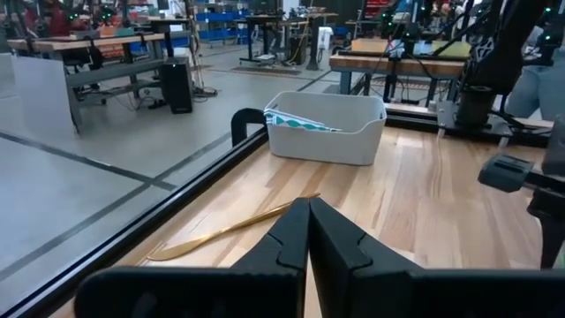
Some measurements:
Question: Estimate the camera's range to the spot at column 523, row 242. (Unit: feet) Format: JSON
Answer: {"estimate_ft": 1}

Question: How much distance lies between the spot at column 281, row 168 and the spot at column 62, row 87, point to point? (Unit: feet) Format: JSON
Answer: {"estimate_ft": 11}

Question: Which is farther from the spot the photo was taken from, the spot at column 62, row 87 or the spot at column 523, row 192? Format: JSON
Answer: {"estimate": "spot at column 62, row 87"}

